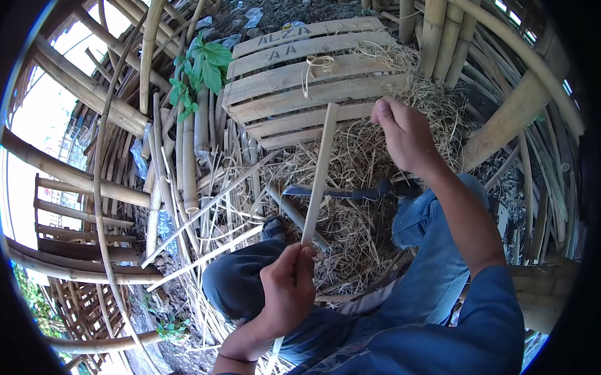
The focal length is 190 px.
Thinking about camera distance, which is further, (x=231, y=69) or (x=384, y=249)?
(x=384, y=249)

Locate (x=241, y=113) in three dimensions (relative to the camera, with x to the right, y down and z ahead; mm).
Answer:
(-192, -237, 571)

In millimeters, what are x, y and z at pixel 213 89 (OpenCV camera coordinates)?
(-496, -560, 922)

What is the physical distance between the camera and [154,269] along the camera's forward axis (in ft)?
3.103

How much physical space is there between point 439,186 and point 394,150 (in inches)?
3.30

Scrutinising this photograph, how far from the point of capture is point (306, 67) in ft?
1.580

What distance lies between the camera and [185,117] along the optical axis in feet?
2.993

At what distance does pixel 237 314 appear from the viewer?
28.0cm

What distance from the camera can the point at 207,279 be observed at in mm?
299

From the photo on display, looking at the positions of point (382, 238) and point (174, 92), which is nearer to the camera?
point (382, 238)

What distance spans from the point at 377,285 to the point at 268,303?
400 mm

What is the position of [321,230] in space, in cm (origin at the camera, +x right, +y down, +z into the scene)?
(8.2, 16.5, 72.6)

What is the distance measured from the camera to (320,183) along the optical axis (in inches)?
9.28

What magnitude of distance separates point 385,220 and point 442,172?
20.85 inches

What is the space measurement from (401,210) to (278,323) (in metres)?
0.558

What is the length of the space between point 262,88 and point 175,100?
833mm

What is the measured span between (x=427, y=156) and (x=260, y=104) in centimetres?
48.8

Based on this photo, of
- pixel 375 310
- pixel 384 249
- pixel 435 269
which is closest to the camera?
pixel 435 269

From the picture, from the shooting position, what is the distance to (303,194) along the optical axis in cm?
74.3

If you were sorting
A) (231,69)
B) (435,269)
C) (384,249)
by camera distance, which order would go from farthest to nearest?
(384,249) → (231,69) → (435,269)

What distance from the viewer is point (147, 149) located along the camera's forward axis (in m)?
0.946

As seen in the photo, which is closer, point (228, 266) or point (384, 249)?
point (228, 266)

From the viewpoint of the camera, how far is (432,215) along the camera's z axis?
1.047ft
